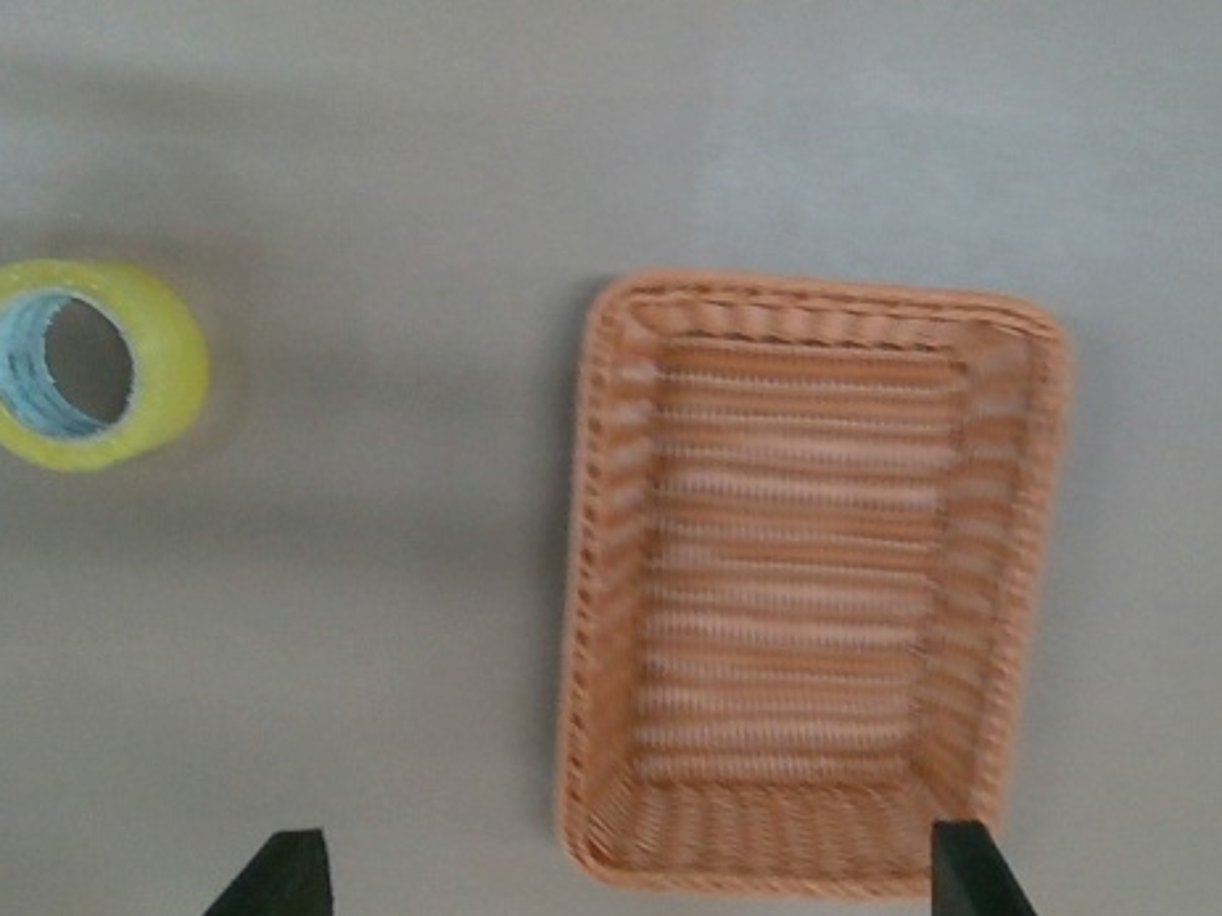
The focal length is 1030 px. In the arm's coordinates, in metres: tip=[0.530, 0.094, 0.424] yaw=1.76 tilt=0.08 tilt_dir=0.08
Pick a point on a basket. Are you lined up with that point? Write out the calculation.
Basket: pixel (819, 460)
Going straight down, the gripper lands at: (679, 436)
Gap right in the image ≈ 0.079 m
Gap up in the image ≈ -0.015 m
Image right, in the arm's axes = (cos(yaw), sin(yaw)) = (cos(1.76), sin(1.76)) = (-0.188, 0.982)
Image up, in the arm's axes = (-sin(yaw), cos(yaw)) = (-0.982, -0.188)
Move = gap right * image right + gap up * image up = 0.079 * (-0.188, 0.982) + (-0.015) * (-0.982, -0.188) = (0.000, 0.080) m
Target = tip + move = (0.530, 0.094) + (0.000, 0.080) = (0.530, 0.174) m
Distance to move = sqrt(0.000^2 + 0.080^2) = 0.080 m
Lined up (within 0.02 m)? 0.080 >= 0.02, so no
